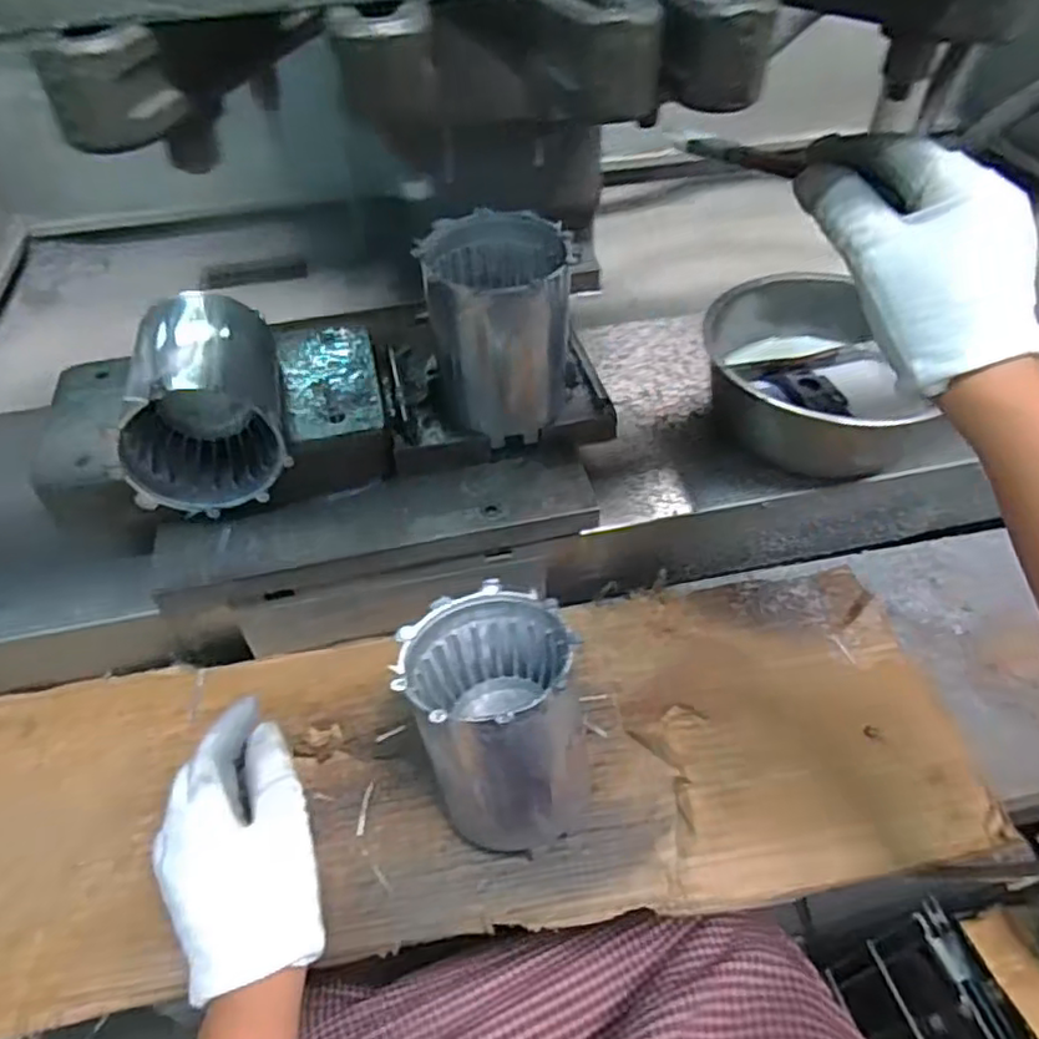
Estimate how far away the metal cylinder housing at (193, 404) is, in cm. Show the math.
Endpoints: (209, 291), (209, 517)
Physical size ≈ 14.3 cm
Size in the image = 517 - 291 = 226 px
Focal length ≈ 750 px
Depth = focal length * physical size / size in the image = 750 * 14.3 / 226 = 47.5 cm
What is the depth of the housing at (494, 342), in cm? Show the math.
Endpoints: (482, 208), (531, 442)
Physical size ≈ 15.7 cm
Size in the image = sqrt((531 - 482)^2 + (442 - 208)^2) = 239 px
Depth = focal length * physical size / size in the image = 750 * 15.7 / 239 = 49.3 cm
